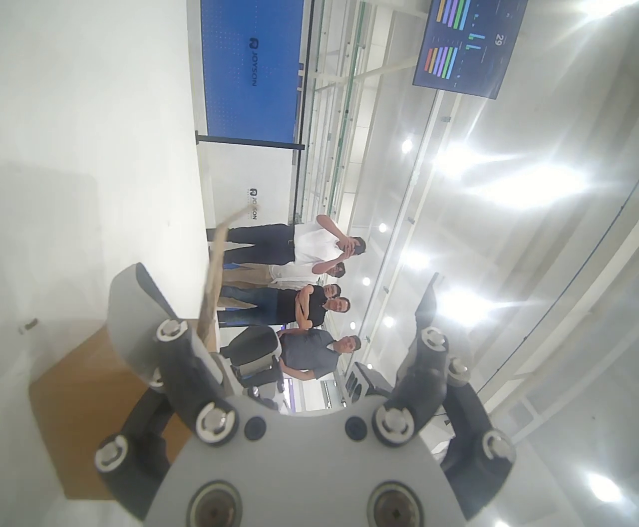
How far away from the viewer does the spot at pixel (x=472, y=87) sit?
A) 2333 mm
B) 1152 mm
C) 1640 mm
A) 2333 mm
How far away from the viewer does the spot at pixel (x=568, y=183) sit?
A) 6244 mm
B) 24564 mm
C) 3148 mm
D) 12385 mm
C) 3148 mm
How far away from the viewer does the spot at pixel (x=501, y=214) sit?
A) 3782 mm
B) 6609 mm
A) 3782 mm
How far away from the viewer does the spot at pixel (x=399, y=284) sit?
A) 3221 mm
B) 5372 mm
B) 5372 mm
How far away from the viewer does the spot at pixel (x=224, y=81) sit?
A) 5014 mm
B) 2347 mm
B) 2347 mm
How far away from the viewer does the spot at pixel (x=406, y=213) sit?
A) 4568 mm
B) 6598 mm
A) 4568 mm
